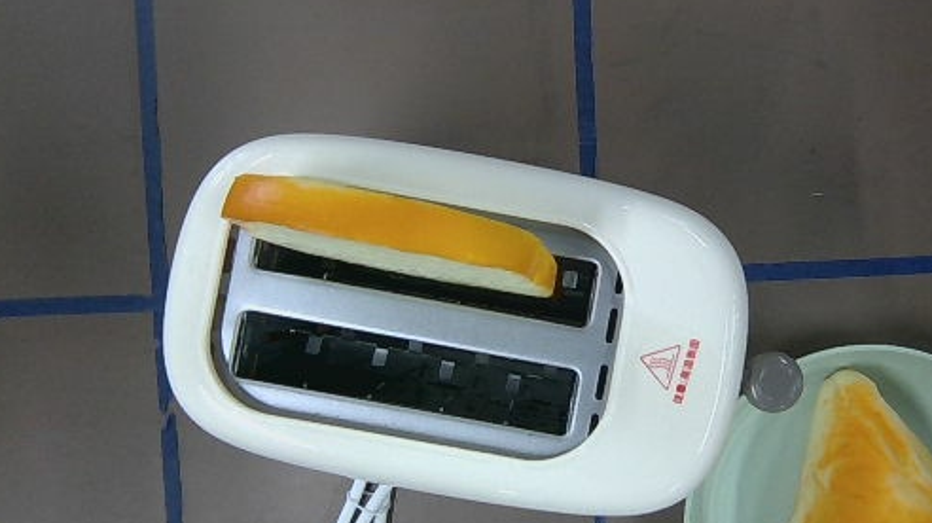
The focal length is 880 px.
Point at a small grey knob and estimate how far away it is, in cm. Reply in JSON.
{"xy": [771, 379], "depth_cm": 35.1}
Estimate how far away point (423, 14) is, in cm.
48.9
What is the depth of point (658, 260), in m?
0.330
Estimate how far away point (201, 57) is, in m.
0.491
